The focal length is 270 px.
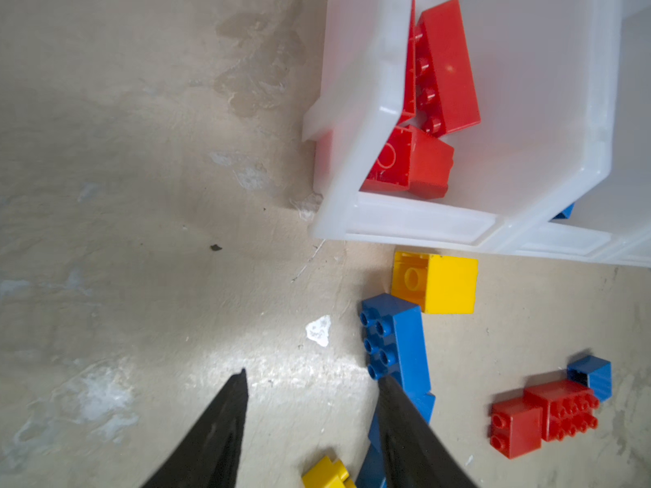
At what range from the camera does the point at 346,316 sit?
17.3cm

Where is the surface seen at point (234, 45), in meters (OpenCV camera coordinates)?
(-0.048, -0.098, 0.139)

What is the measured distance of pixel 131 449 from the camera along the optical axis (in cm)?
12.9

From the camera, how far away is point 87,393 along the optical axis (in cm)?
12.1

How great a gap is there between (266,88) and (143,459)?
186 mm

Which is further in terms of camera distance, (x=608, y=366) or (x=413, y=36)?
(x=608, y=366)

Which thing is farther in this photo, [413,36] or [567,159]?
[413,36]

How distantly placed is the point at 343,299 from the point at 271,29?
15.0 centimetres

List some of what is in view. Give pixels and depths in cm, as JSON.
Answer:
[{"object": "blue oblong brick", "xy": [395, 338], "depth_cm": 15.0}]

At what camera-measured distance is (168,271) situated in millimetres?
132

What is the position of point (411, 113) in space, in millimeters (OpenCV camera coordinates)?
(47, -69, 154)

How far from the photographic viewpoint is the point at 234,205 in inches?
5.62

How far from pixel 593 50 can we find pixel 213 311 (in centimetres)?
21.6

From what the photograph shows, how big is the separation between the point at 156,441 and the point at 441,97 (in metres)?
0.23

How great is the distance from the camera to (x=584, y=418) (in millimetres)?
245

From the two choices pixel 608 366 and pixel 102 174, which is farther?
pixel 608 366

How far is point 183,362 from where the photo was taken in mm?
136

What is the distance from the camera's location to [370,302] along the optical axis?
0.17 metres
